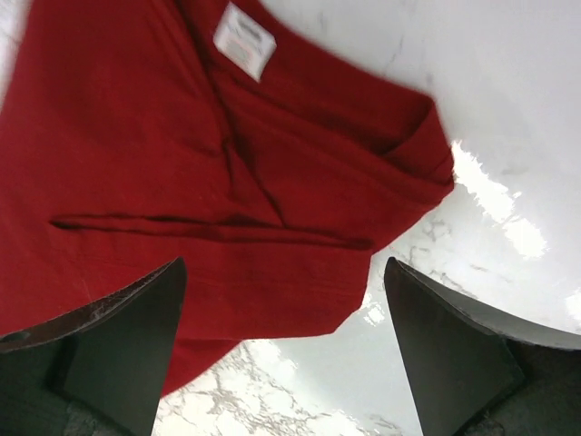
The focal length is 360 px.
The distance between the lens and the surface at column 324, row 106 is 16.5cm.
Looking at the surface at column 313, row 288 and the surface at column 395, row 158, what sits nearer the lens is the surface at column 395, row 158.
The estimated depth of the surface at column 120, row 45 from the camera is 17.5cm.
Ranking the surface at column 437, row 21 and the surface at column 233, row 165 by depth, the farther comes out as the surface at column 233, row 165.
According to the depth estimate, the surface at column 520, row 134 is 15.3cm from the camera.
